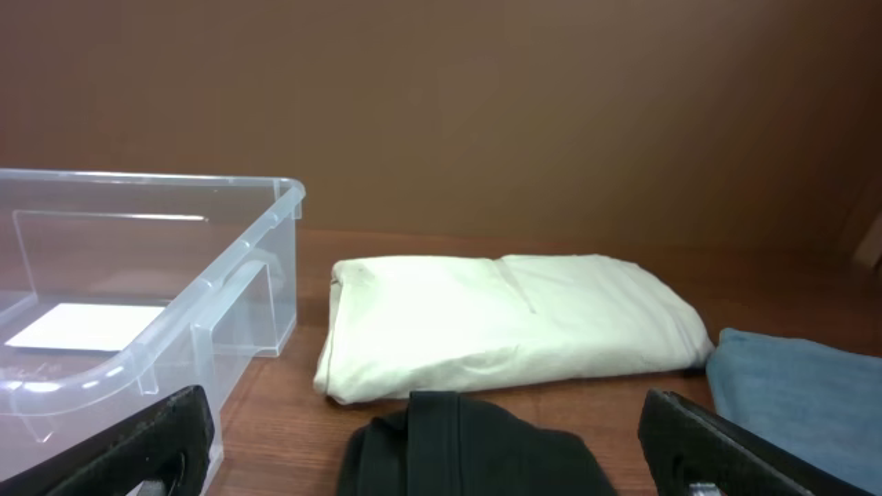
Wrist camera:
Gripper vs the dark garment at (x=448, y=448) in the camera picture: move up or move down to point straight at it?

Down.

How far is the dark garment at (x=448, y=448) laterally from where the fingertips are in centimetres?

Right 0.6 centimetres.

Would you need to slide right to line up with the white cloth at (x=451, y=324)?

Yes.

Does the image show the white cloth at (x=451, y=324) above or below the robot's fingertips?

Above.

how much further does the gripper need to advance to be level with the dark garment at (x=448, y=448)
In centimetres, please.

10.8 centimetres.

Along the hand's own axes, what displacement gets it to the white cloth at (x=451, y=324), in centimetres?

Right 1.0 centimetres, down 14.1 centimetres and forward 23.8 centimetres.

